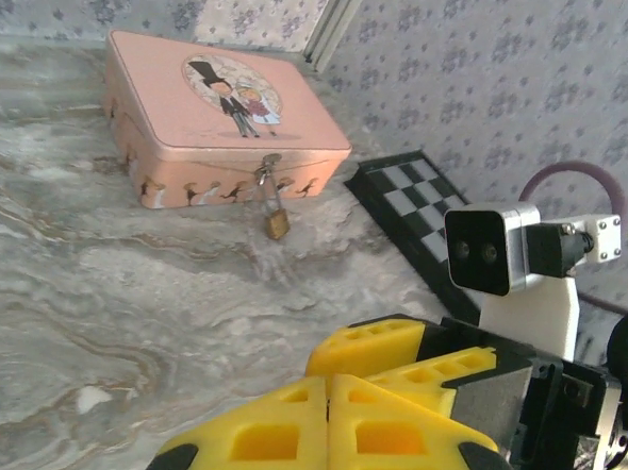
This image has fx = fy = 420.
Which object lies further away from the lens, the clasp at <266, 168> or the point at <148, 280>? The clasp at <266, 168>, I'd say.
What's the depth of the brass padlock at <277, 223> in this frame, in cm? That's 47.1 cm.
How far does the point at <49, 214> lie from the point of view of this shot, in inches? Somewhere near 14.5 in.
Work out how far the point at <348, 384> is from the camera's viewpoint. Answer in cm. Around 8.3 cm.
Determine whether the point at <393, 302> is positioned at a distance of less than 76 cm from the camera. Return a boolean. True
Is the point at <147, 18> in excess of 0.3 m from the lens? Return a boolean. True
